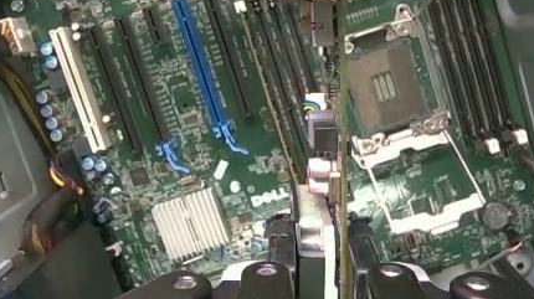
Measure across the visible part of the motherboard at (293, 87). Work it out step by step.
Actual size: about 30.4 cm
Edges: (77, 156), (496, 23)
Size in pixels = sqrt((496 - 77)^2 + (156 - 23)^2) = 440 px
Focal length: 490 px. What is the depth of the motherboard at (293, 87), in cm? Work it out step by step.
Depth = focal length * actual size / size in pixels = 490 * 30.4 / 440 = 33.9 cm
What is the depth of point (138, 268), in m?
0.34
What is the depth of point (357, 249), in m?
0.14
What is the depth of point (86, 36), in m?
0.33
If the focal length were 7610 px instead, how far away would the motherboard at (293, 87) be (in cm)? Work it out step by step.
Depth = focal length * actual size / size in pixels = 7610 * 30.4 / 440 = 525.8 cm
